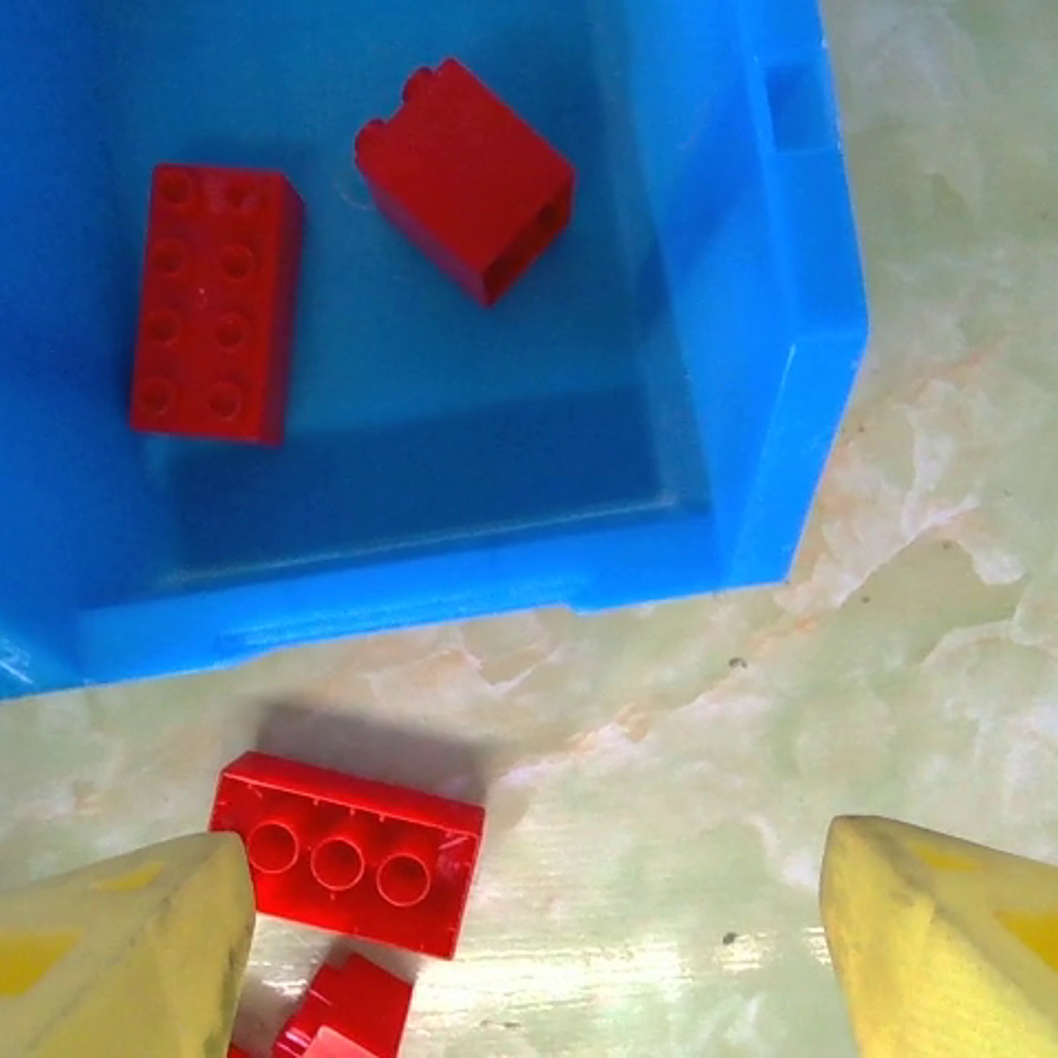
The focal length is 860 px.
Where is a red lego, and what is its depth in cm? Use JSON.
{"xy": [477, 188], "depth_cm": 18.8}
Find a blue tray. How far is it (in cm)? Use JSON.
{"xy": [609, 439], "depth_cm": 21.9}
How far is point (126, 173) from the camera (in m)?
0.22
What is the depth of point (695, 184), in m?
0.15
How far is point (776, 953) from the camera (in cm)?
22.2
